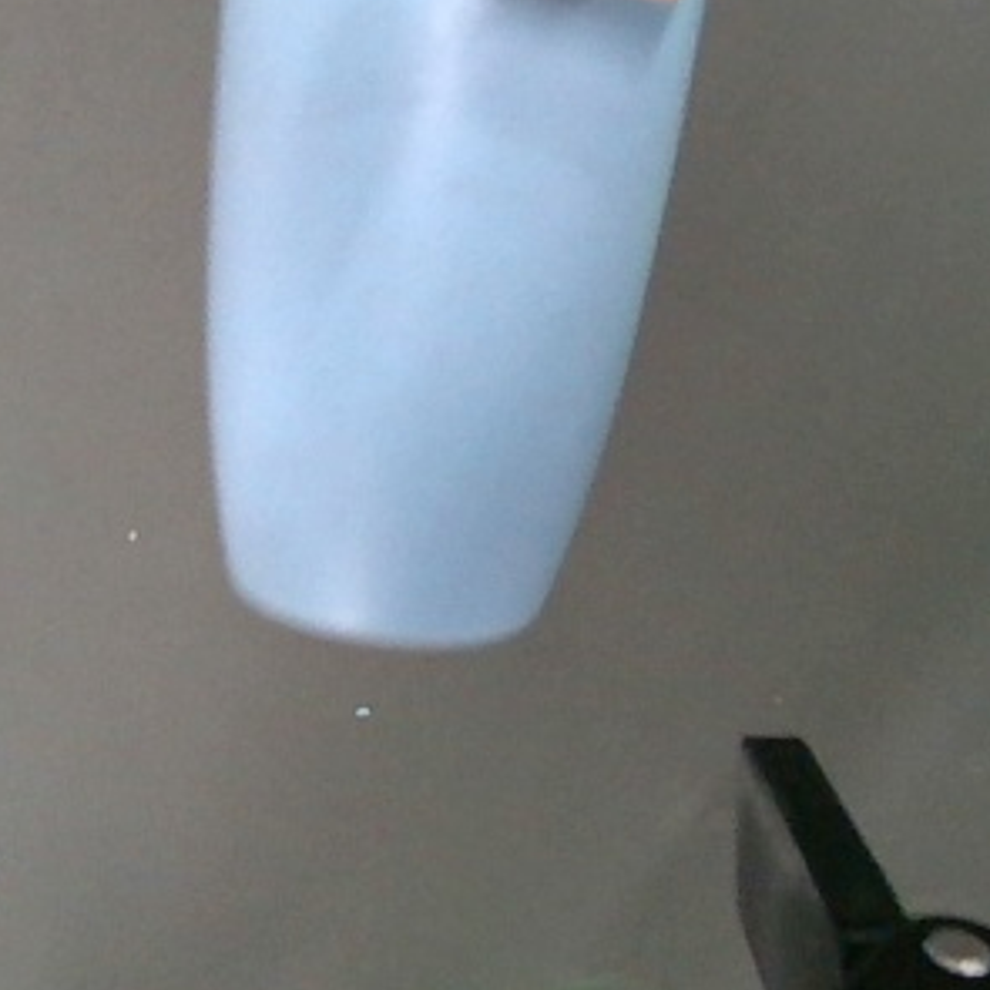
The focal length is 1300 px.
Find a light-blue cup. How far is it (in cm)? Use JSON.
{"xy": [451, 122], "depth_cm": 18.2}
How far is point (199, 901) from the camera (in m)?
0.74
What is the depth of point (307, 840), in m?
0.72
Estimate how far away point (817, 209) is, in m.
0.55
